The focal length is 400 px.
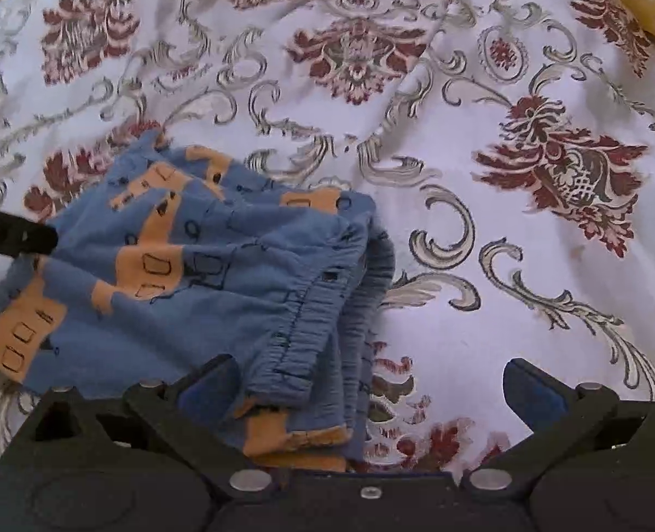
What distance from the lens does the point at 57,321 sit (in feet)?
0.56

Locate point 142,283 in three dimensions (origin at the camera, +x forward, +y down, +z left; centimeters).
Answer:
(19.0, 0.9, 9.3)

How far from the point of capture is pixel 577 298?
202 millimetres

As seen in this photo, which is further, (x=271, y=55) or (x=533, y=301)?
(x=271, y=55)

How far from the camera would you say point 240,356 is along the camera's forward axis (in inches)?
6.07

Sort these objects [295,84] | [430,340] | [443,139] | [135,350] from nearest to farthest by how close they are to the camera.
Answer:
1. [135,350]
2. [430,340]
3. [443,139]
4. [295,84]

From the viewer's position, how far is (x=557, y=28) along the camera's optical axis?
0.37 meters

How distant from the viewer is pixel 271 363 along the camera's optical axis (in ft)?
0.49

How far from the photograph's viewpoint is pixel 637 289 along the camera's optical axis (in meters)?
0.21

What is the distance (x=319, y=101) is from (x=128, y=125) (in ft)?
0.63

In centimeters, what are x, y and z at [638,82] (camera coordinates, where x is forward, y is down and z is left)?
(34.7, -22.2, -36.4)

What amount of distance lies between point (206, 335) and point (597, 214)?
277 mm

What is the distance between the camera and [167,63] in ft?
1.42

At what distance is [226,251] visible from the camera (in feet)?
0.63

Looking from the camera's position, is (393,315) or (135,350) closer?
(135,350)

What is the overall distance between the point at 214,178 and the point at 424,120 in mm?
196

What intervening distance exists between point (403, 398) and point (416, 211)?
0.14 m

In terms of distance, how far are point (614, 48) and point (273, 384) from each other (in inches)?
19.99

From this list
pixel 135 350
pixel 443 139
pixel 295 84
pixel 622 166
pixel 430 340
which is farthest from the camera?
pixel 295 84

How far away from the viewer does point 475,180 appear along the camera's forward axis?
284 millimetres

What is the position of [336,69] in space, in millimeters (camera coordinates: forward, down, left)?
(401, -208, -5)

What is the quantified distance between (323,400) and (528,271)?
0.484ft

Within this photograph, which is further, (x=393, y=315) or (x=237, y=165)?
(x=237, y=165)
